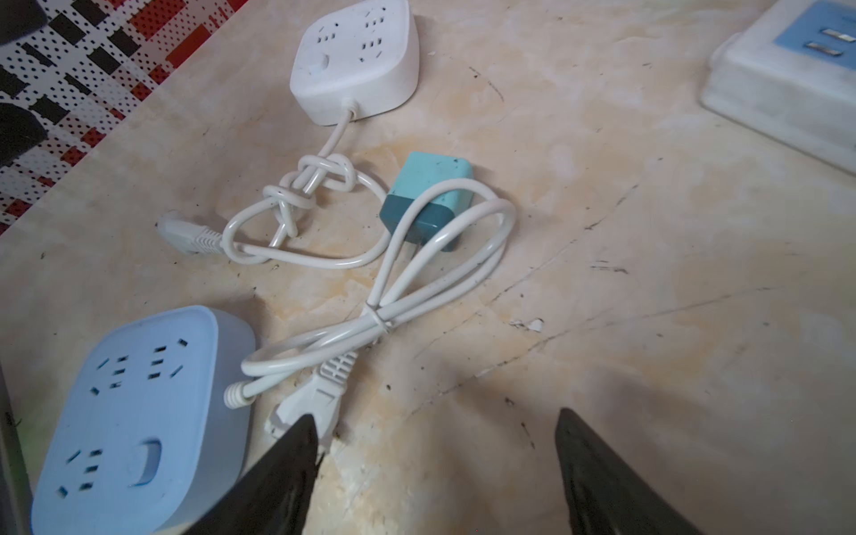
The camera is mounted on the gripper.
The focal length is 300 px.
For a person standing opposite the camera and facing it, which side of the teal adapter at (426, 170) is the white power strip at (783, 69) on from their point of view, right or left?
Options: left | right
left
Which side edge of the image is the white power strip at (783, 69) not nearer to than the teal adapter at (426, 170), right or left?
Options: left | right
left
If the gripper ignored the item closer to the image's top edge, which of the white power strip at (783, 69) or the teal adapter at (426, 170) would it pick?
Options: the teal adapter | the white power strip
the teal adapter
